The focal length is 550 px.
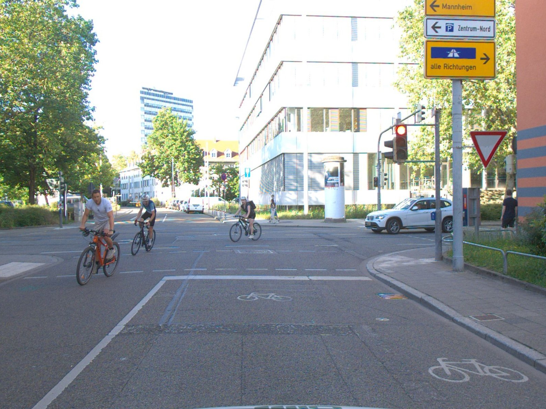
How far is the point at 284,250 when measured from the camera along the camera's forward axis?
55.7 feet

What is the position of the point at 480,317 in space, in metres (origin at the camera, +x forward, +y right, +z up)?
(7.41, 2.78, -1.44)

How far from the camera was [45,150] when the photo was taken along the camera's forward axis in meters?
44.0

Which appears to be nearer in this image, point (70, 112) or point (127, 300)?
point (127, 300)

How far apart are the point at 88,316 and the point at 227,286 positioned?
2871 millimetres

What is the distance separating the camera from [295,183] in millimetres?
47263

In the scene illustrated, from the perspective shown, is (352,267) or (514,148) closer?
(352,267)

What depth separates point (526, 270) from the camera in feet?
32.0

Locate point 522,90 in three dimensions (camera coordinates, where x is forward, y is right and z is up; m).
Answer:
(17.12, 7.73, 3.36)

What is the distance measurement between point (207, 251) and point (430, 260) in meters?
6.69

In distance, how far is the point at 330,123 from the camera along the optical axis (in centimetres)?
4769

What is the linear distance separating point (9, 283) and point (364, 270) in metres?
7.74

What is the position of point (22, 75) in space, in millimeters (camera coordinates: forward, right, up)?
(32168, -14726, 7207)

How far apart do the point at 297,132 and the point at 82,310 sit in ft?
131

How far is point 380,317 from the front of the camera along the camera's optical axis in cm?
756

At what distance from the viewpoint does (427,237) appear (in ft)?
72.4

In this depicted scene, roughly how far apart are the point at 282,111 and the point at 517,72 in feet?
105

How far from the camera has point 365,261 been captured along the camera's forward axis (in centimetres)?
1430

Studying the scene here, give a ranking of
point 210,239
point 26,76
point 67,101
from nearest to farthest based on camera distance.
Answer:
point 210,239, point 26,76, point 67,101

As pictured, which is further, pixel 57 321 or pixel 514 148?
pixel 514 148

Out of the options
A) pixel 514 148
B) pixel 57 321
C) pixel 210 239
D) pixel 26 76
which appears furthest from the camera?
pixel 26 76

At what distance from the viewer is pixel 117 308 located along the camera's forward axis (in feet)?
26.6

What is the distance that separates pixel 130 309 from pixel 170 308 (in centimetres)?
59
